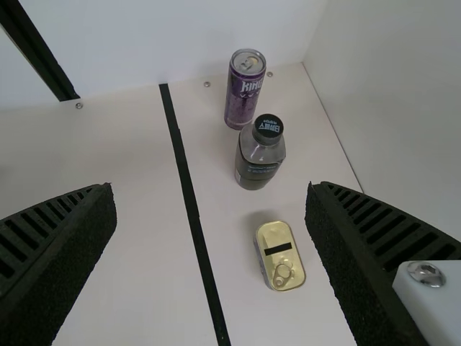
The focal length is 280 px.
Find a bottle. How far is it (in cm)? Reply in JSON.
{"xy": [260, 155], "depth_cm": 39.1}
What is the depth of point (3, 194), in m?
0.47
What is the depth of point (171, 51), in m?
0.52
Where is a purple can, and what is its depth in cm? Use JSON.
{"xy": [247, 65], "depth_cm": 42.4}
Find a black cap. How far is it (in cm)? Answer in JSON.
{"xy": [268, 126], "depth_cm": 36.7}
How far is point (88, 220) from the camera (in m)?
0.09
